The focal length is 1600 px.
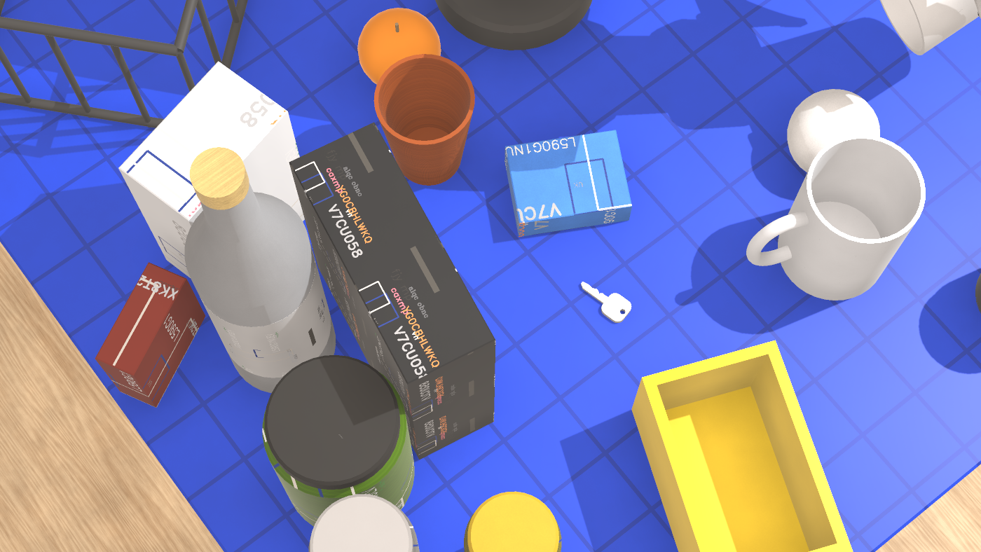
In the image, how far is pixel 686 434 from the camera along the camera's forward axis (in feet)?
3.69

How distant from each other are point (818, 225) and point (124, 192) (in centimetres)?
50.6

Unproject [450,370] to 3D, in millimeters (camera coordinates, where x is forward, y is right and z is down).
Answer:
(964, -24, 57)

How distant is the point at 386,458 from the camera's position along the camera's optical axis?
3.205ft

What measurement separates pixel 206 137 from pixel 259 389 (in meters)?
0.20

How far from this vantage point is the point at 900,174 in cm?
110.0

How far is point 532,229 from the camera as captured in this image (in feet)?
3.84

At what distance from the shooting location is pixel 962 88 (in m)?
1.22

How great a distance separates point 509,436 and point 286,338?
0.616 feet

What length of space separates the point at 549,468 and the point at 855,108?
0.34 metres

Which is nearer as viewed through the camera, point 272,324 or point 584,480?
point 272,324

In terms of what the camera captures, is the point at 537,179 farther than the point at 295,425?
Yes

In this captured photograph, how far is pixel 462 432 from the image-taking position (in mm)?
1114

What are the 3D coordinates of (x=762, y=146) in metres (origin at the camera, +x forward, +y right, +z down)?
(1.206, 0.204, -0.097)

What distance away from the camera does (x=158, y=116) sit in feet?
3.98

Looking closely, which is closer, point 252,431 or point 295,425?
point 295,425

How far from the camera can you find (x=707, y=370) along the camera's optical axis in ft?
3.48
